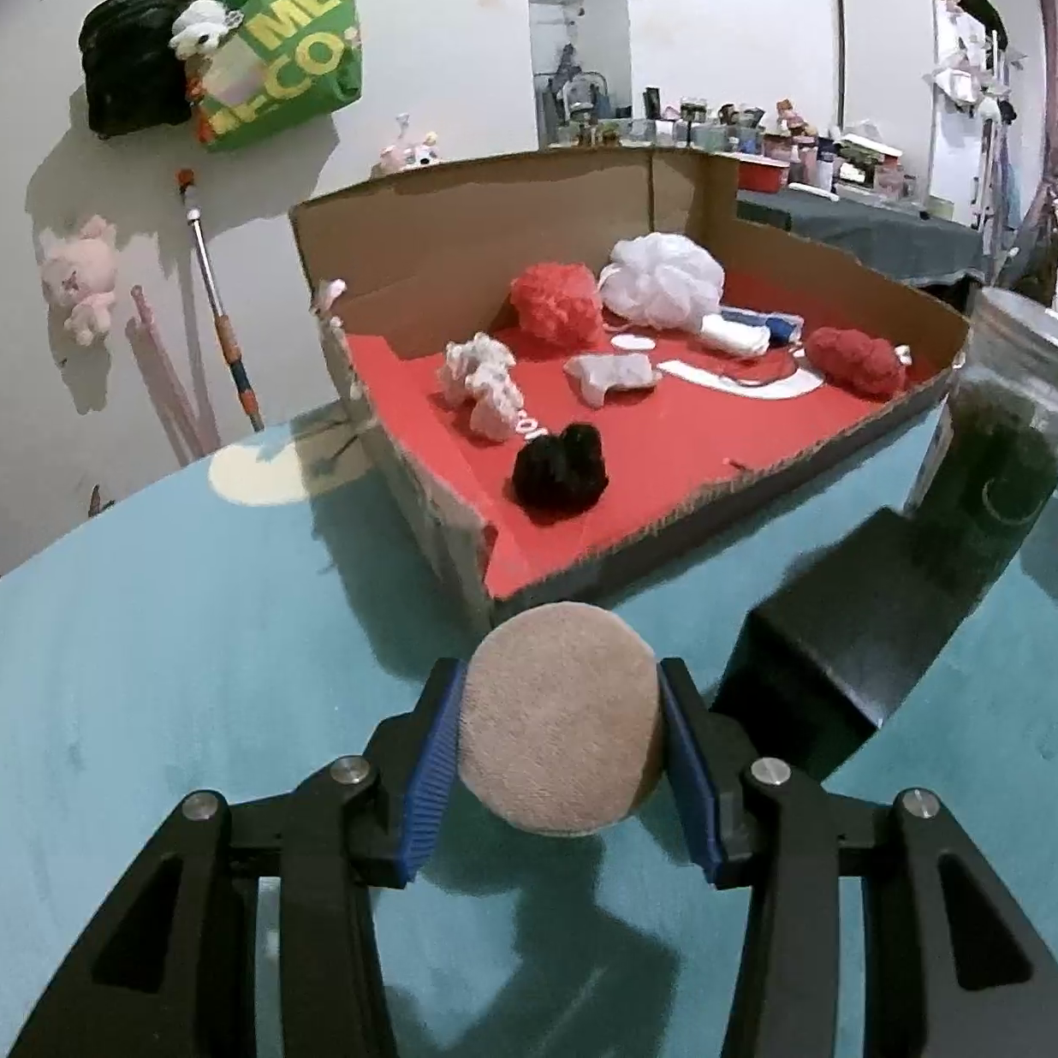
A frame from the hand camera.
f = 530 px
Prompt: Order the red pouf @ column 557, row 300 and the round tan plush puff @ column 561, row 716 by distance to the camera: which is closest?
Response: The round tan plush puff

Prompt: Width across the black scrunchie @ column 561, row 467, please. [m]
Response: 0.040m

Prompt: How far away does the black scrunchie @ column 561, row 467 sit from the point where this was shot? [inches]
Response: 8.0in

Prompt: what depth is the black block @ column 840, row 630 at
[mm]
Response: 103mm

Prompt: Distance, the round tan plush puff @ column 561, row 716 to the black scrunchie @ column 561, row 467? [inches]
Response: 4.7in

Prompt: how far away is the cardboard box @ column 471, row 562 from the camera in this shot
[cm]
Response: 14.6cm

